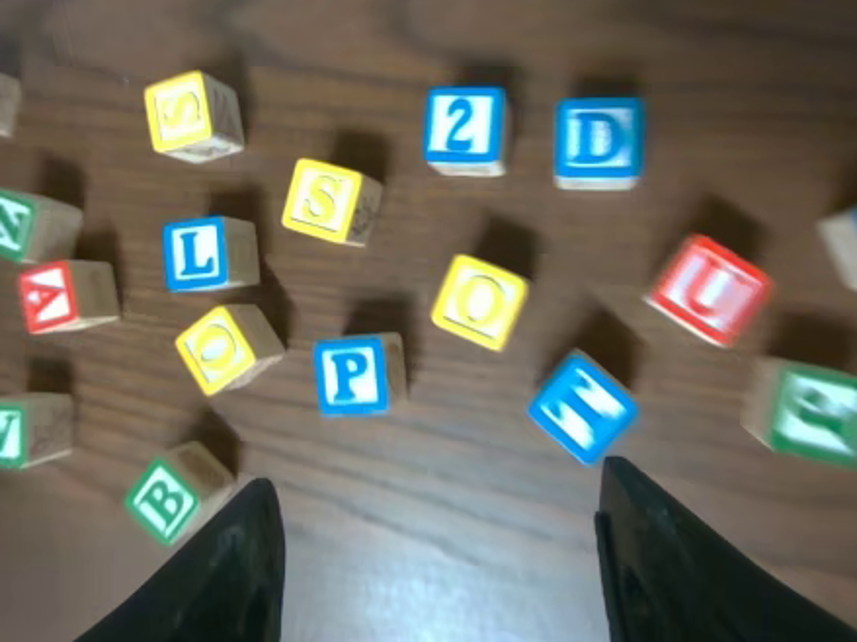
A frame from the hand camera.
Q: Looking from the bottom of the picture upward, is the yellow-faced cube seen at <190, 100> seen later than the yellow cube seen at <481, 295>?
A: yes
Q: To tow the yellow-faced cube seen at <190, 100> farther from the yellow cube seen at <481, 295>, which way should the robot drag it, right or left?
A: left
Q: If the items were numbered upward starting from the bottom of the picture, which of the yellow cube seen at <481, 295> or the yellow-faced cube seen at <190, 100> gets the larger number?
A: the yellow-faced cube
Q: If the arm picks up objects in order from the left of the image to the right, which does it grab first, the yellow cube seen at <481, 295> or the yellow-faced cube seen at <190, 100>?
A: the yellow-faced cube
